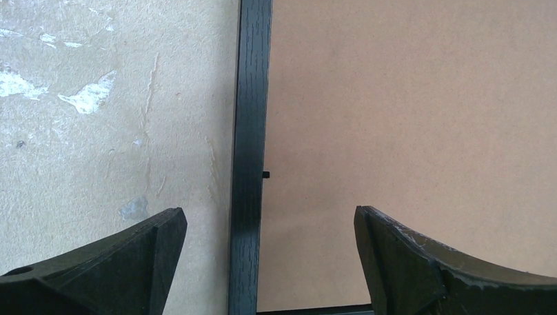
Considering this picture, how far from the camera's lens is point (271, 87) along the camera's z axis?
0.626 ft

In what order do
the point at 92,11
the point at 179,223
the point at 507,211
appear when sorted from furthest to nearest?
the point at 507,211
the point at 92,11
the point at 179,223

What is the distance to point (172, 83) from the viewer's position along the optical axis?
0.183 meters

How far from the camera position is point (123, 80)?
0.172m

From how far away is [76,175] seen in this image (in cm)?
16.6

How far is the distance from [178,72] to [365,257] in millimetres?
150

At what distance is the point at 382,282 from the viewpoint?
4.40 inches

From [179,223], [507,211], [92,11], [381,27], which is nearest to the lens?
[179,223]

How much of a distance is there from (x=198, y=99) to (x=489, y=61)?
223 millimetres

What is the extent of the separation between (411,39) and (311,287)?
0.626ft

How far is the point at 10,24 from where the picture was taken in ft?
0.493

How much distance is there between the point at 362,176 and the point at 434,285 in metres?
0.139

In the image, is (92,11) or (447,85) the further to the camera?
(447,85)

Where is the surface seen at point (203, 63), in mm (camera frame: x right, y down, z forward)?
(-47, -59, 189)

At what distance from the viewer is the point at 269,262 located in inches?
7.86

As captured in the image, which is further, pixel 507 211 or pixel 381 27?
pixel 507 211

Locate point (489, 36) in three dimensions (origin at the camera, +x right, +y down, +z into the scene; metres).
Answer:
(0.165, -0.095, 0.227)

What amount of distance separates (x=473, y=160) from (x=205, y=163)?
208 mm

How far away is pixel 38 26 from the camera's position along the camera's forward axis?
15.5cm

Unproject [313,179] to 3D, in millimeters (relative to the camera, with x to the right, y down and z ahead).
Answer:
(24, 15, 201)

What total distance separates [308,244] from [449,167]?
12.6 cm

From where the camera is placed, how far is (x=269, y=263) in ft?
0.656

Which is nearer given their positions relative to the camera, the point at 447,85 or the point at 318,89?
the point at 318,89
